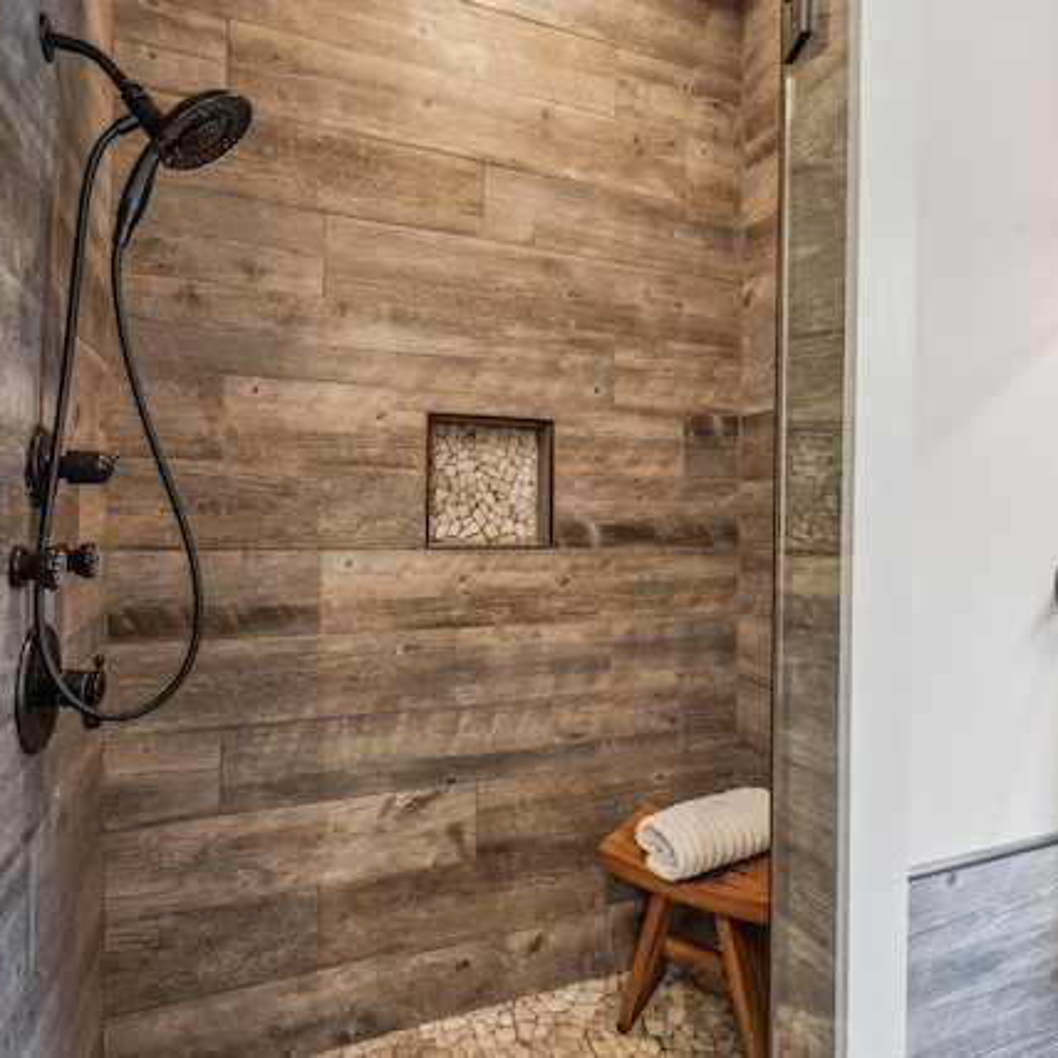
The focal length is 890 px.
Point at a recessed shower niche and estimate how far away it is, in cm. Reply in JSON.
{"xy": [489, 481], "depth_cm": 214.8}
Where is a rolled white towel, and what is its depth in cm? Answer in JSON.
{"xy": [707, 833], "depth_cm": 197.2}
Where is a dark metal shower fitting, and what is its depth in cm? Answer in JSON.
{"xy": [48, 695], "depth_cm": 124.4}
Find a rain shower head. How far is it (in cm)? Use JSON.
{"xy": [174, 127], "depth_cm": 132.7}
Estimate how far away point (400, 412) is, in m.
2.00
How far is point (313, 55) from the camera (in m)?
1.90
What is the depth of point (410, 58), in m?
1.99
